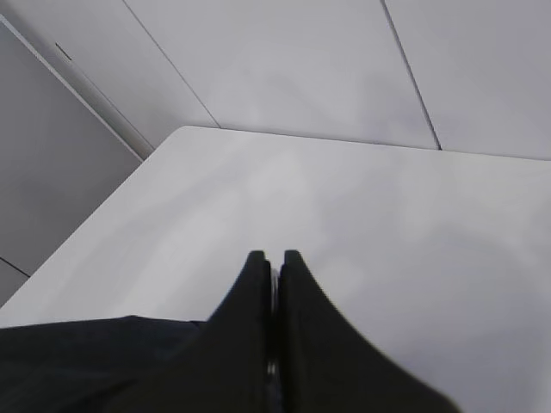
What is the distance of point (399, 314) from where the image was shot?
1.032 feet

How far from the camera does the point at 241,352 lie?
7.1 cm

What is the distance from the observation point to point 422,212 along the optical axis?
1.201ft

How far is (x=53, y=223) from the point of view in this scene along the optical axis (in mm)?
978

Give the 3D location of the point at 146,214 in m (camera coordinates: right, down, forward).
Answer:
(-0.197, 0.036, 0.636)

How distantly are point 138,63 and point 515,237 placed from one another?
1.898ft

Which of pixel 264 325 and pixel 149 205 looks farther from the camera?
pixel 149 205

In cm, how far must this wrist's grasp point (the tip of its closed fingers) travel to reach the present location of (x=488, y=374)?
20.6

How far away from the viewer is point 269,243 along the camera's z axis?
17.55 inches

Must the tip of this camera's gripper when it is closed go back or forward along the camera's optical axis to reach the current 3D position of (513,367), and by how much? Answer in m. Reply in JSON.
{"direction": "forward", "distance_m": 0.132}

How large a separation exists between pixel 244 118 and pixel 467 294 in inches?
15.45

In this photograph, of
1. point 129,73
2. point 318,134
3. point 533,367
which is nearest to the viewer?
point 533,367

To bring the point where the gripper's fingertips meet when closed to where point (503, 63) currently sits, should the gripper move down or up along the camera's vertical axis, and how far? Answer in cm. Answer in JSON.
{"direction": "up", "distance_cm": 11.2}

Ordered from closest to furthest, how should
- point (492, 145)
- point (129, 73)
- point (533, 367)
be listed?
point (533, 367)
point (492, 145)
point (129, 73)

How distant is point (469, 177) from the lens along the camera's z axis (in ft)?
1.191

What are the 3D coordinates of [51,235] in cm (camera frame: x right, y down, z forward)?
(-52.0, 10.2, 97.8)

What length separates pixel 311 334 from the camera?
0.253ft

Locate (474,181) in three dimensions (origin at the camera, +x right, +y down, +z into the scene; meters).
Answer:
(0.166, -0.008, 0.358)

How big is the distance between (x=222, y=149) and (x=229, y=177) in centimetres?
8.6

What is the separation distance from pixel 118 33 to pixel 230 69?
0.219 m

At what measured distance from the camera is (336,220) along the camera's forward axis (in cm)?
41.6

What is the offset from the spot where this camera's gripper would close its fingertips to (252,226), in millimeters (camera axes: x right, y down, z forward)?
(-27, 15, 359)

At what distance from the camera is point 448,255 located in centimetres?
32.5

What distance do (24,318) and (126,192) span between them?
0.244 meters

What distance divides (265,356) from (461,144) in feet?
1.155

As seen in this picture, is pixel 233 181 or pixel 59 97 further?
pixel 59 97
